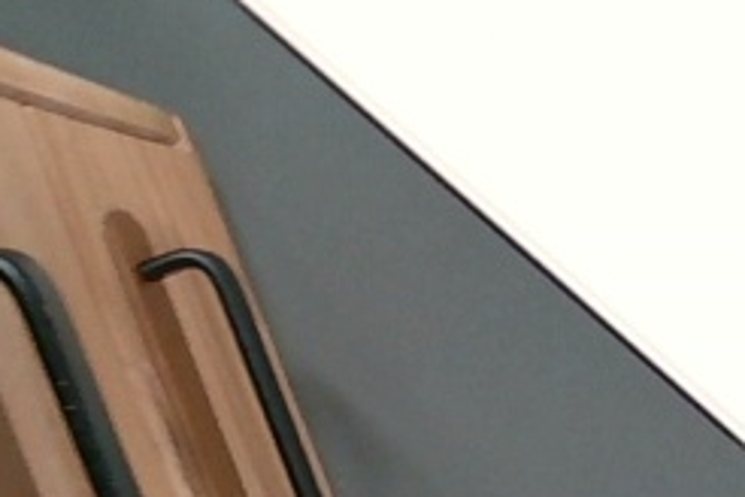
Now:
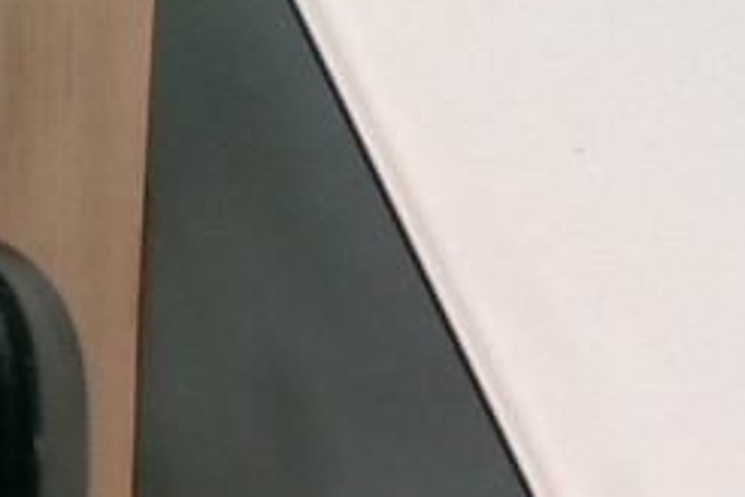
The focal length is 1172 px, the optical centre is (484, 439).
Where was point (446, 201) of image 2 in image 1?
[415, 107]
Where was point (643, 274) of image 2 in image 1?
[560, 99]
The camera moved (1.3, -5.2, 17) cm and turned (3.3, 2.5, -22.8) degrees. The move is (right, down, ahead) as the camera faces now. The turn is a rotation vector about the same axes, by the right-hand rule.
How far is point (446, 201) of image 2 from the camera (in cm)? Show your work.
Same point in image 1: (415, 107)
Lens distortion: small
Without the rotation = (415, 107) rotated by (-3.3, -2.5, 22.8) degrees = (486, 166)
Parallax in x = 486 - 446 = 40 px
Pixels from centre = 486 - 484 = 2 px
Depth = (focal length * move right - pixels from centre * move ahead) / parallax = (1172 * 1.3 - 2 * 17) / 40 = (1523.6 - 34) / 40 = 1489.6 / 40 = 37.2 cm
